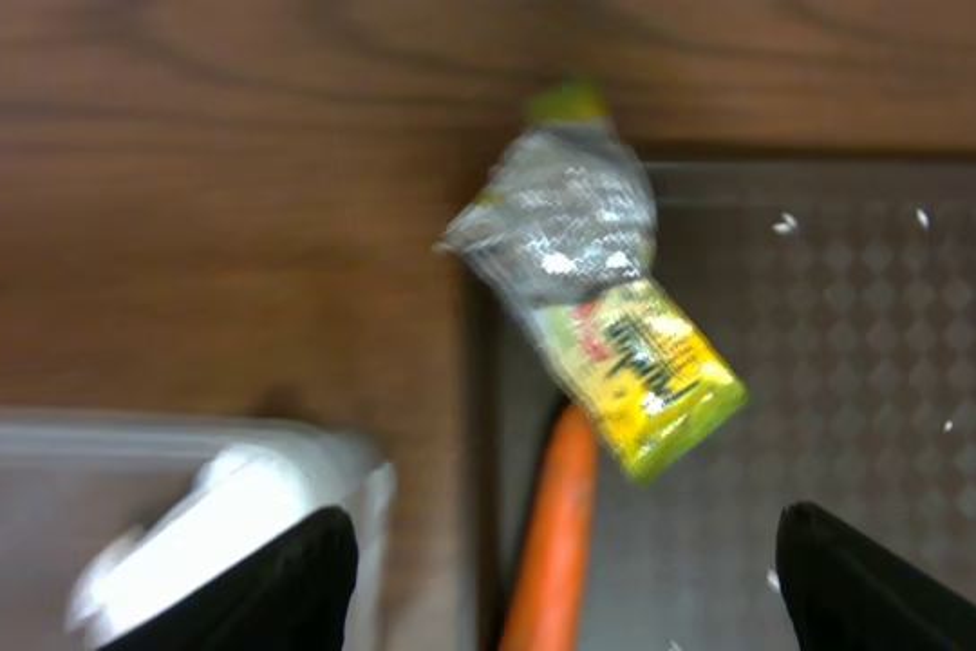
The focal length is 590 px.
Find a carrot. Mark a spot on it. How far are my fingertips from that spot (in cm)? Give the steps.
Where the fingertips would meet: pixel (560, 534), depth ~ 9.5 cm
Carrot: pixel (552, 577), depth ~ 20.8 cm
Forward = object depth - fingertip depth = 20.8 - 9.5 = 11.3 cm
Right of the fingertips ~ -0.4 cm
Down from the fingertips ~ 5.6 cm
Straight-line distance = sqrt(forward**2 + right**2 + down**2) = sqrt(11.3**2 + (-0.4)**2 + 5.6**2) = 12.6 cm
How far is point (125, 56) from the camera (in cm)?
23.7
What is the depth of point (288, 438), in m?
0.225
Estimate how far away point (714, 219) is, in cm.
24.5
